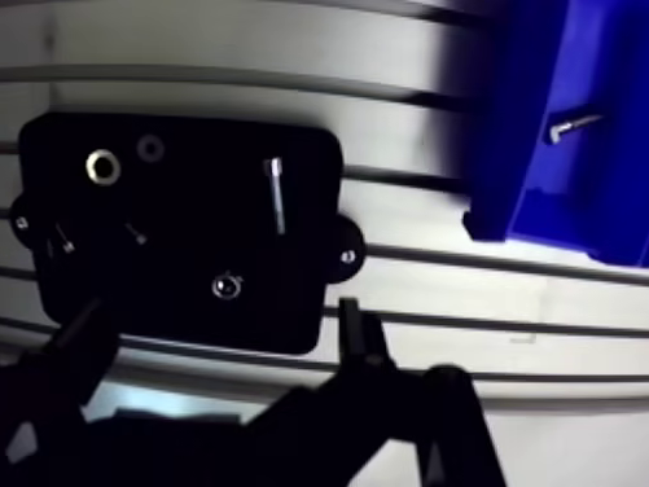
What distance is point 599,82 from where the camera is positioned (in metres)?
0.259

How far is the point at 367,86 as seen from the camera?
27.4 centimetres

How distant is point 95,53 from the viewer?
255 mm

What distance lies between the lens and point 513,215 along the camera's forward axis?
0.731 feet

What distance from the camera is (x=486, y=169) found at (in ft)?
0.863

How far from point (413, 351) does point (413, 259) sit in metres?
0.076

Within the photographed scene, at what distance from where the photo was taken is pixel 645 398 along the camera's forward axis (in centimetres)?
38.8

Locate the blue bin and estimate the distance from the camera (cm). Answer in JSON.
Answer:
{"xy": [648, 194], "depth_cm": 23.8}

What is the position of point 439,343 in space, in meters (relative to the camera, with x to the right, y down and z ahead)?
(0.084, 0.073, 0.351)

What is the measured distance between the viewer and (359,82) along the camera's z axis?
27.3 cm

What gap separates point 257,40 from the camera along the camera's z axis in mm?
256

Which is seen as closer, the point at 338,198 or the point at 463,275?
the point at 338,198

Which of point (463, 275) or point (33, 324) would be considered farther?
point (33, 324)

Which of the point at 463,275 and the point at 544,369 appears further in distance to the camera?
the point at 544,369

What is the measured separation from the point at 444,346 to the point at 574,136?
17.4cm

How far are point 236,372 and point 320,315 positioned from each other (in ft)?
0.304

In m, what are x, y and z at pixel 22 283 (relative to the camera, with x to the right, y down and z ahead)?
(-0.230, 0.029, 0.328)

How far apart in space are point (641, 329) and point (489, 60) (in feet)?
0.883
